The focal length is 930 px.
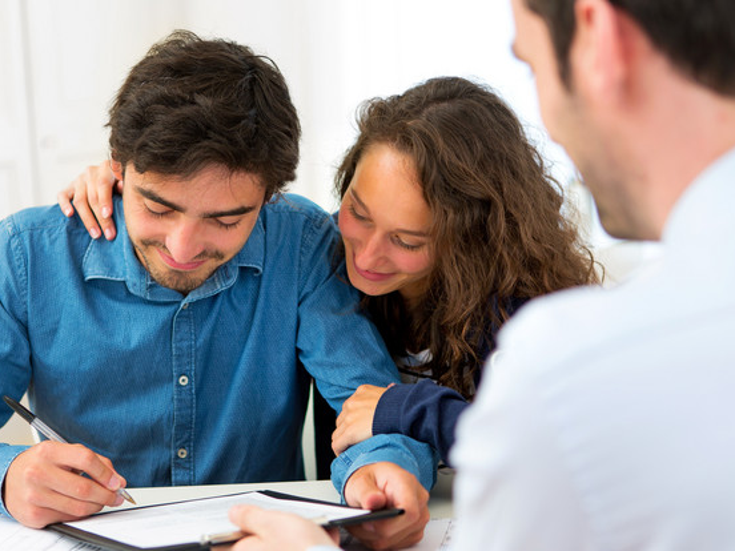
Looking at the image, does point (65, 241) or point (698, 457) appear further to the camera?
point (65, 241)

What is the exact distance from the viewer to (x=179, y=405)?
1540mm

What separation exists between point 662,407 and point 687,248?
12 centimetres

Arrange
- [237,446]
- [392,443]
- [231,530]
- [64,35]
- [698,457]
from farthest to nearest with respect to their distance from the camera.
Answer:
[64,35] → [237,446] → [392,443] → [231,530] → [698,457]

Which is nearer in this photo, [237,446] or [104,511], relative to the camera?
[104,511]

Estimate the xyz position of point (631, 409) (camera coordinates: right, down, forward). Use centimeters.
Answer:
(17, 9, 59)

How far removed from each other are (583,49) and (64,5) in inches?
136

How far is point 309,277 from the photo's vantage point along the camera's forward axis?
1.62 metres

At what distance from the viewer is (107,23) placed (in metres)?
3.99

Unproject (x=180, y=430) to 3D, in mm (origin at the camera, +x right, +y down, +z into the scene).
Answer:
(-310, 257, 1545)

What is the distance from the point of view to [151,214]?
4.68ft

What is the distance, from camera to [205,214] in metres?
1.39

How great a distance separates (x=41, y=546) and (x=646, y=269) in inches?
31.3

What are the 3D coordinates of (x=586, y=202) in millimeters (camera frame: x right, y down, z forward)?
(837, -277, 3574)

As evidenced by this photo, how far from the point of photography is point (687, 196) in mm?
683

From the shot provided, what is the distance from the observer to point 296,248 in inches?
64.4

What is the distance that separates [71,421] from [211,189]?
469 mm

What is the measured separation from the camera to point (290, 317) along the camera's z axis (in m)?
1.60

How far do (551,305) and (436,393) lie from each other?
0.72 meters

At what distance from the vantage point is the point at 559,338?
0.62m

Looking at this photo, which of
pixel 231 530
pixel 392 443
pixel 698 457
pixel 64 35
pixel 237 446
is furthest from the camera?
pixel 64 35

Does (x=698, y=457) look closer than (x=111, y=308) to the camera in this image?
Yes

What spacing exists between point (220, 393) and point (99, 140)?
2703 millimetres
